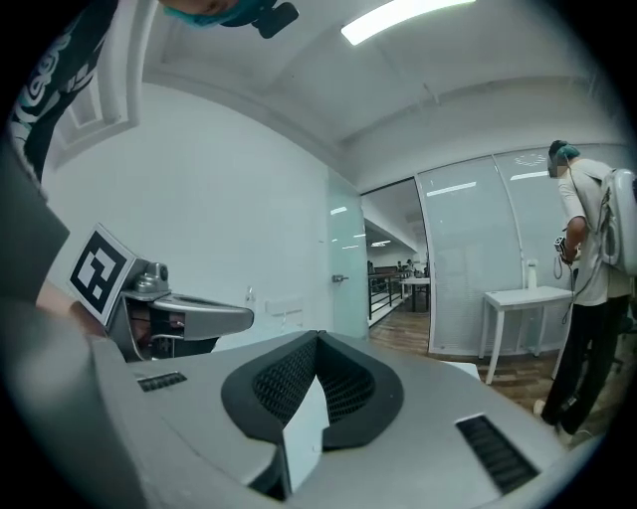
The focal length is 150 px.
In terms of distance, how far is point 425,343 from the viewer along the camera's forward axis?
5.286 ft

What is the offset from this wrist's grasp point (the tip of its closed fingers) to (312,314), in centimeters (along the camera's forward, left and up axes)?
(123.3, 5.6, -50.4)

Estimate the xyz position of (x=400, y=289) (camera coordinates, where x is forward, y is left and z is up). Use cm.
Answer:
(413.1, -245.0, -105.3)

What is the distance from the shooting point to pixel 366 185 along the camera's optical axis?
84.53 inches

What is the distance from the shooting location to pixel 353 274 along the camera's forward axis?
5.993 feet

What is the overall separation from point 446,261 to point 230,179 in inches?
86.57

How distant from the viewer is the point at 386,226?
316.0 centimetres

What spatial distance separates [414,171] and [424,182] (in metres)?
0.22

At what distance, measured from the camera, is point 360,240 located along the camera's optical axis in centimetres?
205.1

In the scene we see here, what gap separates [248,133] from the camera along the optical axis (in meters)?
1.05

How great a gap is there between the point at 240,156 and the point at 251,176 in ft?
0.64

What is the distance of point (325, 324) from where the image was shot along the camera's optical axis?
1.44 meters

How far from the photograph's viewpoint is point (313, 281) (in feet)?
4.57

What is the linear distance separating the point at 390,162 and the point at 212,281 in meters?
2.54

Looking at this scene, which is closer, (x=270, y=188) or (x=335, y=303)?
(x=270, y=188)

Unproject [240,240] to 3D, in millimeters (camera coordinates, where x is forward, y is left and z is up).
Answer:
(975, 545, 102)

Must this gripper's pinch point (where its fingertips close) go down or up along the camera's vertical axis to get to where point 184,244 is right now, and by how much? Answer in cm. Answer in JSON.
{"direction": "up", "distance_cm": 11.6}

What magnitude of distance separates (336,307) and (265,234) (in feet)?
3.41

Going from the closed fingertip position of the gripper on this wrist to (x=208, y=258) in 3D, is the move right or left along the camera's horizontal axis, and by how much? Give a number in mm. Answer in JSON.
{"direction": "left", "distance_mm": 678}

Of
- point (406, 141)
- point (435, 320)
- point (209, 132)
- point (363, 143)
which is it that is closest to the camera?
point (209, 132)

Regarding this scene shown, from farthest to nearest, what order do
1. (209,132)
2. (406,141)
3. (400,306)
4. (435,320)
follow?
(400,306)
(406,141)
(435,320)
(209,132)

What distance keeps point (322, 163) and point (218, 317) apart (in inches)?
79.18

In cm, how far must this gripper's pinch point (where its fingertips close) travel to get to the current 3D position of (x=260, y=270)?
103.9

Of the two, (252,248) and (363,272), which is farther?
(363,272)

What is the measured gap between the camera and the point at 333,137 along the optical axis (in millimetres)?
2141

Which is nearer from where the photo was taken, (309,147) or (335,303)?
(335,303)

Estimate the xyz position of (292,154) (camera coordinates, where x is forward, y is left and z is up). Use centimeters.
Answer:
(138.8, 27.8, 104.5)
